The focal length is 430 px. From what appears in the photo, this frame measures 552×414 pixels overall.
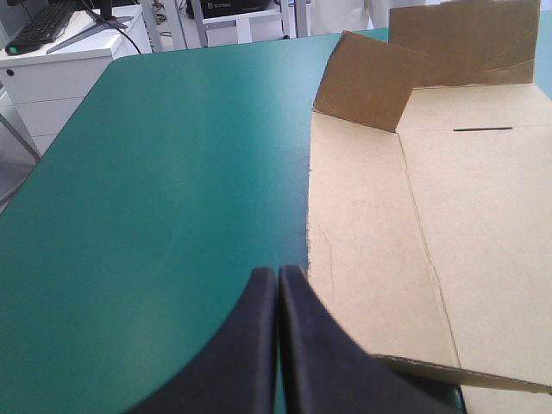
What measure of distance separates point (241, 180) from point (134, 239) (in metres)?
0.120

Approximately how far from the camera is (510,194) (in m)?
0.387

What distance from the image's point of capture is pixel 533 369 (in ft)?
0.869

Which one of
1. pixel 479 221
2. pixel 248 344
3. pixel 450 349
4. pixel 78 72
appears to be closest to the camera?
pixel 248 344

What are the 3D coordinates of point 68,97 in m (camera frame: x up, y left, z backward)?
(0.311, 0.721, -1.521)

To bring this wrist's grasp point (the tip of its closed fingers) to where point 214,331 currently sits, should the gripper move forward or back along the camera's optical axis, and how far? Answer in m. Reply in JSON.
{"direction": "forward", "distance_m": 0.190}

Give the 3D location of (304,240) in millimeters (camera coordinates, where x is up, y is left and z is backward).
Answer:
(-47, -27, -370)

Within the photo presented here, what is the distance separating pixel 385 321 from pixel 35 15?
1.928 meters

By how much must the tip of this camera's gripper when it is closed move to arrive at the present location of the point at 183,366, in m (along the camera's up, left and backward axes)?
(-0.091, 0.062, -0.173)

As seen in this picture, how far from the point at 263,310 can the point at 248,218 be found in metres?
0.308

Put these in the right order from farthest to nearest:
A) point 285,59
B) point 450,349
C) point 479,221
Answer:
point 285,59 > point 479,221 > point 450,349

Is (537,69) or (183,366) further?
(537,69)

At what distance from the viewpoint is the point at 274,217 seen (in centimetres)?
39.6

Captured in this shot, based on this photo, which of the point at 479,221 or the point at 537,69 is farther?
the point at 537,69

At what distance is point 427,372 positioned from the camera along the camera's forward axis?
0.262 m

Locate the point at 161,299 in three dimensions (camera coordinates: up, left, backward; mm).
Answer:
(-90, 87, -337)

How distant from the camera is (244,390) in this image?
0.063 metres

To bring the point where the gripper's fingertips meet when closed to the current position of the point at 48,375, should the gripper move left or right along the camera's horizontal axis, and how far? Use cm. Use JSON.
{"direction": "left", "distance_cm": 15.7}

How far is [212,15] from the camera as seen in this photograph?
1.863 m

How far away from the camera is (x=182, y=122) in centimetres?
55.5

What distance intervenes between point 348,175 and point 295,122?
12.5 cm

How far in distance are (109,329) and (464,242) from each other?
0.935ft

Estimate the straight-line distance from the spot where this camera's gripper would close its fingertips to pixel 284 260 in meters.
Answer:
0.237

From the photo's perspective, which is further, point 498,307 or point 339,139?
point 339,139

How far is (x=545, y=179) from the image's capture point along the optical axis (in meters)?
0.397

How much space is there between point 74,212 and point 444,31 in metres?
0.464

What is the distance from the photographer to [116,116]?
1.932ft
